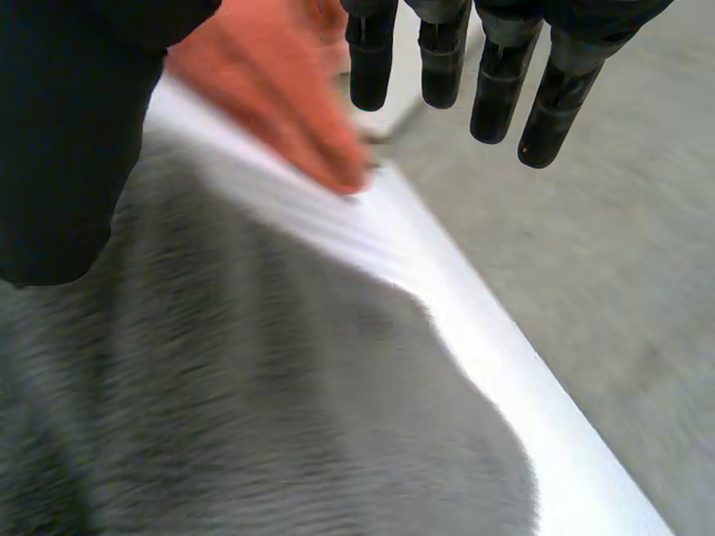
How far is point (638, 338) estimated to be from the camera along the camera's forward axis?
0.555 m

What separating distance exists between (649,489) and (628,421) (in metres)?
0.076

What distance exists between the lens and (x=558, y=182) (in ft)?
2.173

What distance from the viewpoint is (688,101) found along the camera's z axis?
1.878 feet

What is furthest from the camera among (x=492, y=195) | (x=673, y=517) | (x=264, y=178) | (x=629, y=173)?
(x=492, y=195)

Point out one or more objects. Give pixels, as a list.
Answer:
- towel (247, 414)

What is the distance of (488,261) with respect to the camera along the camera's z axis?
2.327 feet

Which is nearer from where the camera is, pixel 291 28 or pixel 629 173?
pixel 291 28

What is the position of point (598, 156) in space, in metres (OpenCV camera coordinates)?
(0.353, -0.156, 0.631)

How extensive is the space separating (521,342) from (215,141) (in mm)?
472

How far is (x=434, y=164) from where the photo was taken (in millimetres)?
820

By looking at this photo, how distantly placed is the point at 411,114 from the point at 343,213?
0.505 metres

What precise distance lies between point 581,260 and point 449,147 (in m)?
0.316

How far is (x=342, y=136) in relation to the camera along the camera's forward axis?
428 millimetres

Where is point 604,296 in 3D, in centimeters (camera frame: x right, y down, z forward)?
(33.8, 4.3, 58.9)

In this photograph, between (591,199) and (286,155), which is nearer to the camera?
(286,155)

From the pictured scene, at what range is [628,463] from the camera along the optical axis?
0.534m

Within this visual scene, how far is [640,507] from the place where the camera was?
1.548 ft
